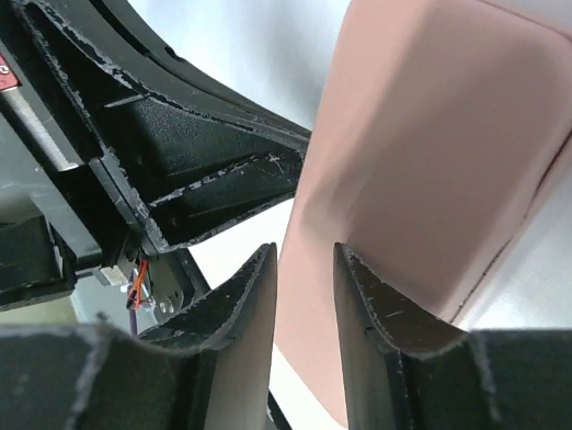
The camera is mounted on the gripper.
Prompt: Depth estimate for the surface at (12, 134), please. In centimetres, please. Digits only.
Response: 13.3

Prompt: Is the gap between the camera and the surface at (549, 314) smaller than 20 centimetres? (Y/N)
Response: Y

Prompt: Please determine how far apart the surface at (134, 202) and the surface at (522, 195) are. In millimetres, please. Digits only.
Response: 131

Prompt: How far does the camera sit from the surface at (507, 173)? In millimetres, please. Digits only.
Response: 106

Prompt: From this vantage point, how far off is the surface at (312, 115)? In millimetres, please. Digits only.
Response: 199

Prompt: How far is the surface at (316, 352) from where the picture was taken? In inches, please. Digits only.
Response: 7.1

